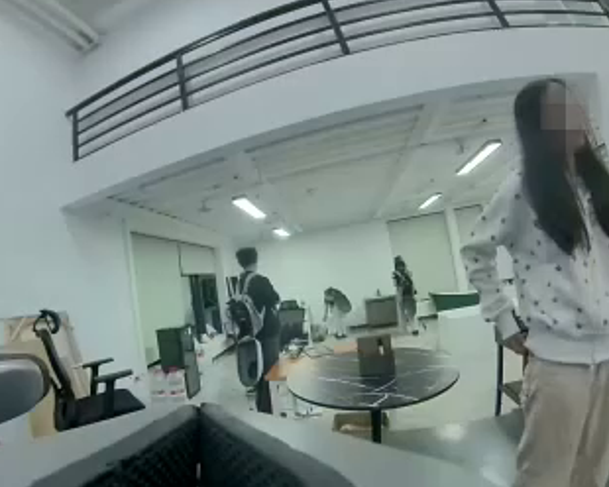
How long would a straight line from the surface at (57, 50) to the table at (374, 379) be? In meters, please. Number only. 5.08
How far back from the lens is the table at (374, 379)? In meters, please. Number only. 1.38
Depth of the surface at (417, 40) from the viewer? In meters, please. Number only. 2.40
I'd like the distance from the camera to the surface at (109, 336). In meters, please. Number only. 3.09
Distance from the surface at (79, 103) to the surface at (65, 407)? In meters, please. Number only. 3.58
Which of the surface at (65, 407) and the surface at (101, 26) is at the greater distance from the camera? surface at (101, 26)
